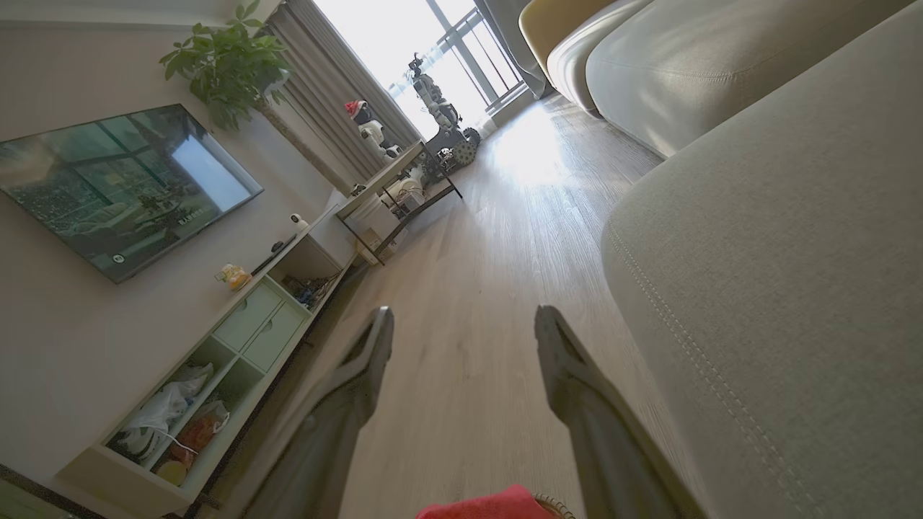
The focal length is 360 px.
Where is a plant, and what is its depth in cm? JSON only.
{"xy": [223, 65], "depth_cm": 254.2}
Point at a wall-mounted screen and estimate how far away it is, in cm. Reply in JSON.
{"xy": [123, 180], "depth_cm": 183.4}
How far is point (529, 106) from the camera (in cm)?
328.4
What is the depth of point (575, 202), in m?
1.282
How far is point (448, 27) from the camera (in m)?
3.390
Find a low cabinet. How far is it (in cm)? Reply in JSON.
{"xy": [238, 338], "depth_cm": 158.6}
